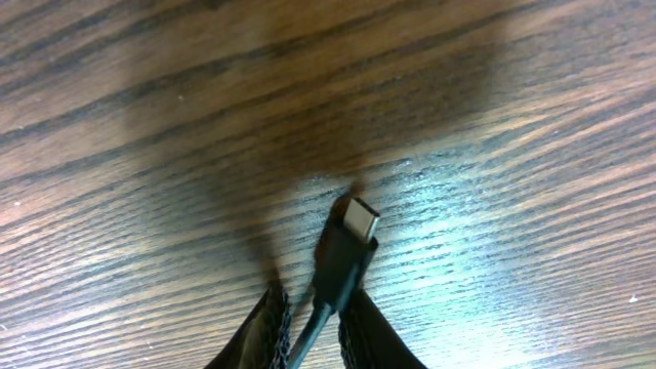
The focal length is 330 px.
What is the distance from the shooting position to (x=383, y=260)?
89mm

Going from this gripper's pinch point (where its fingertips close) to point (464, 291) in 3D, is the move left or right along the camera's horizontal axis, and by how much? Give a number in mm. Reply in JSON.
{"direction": "right", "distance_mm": 40}

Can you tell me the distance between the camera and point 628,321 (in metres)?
0.103

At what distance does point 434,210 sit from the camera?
79 mm

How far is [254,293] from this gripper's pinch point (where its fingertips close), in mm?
21

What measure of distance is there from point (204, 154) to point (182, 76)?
0.017 meters

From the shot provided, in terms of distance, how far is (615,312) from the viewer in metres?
0.100

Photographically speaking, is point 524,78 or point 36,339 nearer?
point 524,78

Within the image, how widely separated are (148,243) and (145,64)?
48 millimetres

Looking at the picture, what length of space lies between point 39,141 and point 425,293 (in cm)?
10.2

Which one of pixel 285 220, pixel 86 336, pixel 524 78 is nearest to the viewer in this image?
pixel 524 78

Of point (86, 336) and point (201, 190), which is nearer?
point (201, 190)

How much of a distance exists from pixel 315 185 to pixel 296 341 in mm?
56

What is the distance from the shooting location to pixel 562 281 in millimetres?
93

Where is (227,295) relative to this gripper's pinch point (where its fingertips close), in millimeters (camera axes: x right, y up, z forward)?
(-29, 1, 3)

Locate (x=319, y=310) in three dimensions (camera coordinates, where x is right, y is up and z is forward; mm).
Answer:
(-2, -36, 93)

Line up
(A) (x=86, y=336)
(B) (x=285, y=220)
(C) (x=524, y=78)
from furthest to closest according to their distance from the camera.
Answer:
(A) (x=86, y=336), (B) (x=285, y=220), (C) (x=524, y=78)

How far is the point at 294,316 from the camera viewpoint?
10.2 cm

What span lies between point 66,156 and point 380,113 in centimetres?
6.8

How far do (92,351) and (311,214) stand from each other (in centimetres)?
10.1

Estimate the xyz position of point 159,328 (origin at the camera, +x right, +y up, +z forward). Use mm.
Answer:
(-54, -48, 108)

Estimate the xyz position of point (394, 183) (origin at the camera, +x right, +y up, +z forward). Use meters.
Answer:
(0.015, 0.000, 0.075)

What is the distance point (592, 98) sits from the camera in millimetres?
63

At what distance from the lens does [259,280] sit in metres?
0.094

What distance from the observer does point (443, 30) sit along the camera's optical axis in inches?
2.23

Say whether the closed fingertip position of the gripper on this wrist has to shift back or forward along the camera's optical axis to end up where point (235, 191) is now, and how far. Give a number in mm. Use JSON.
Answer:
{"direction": "back", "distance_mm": 18}

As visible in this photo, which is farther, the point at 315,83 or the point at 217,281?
the point at 217,281
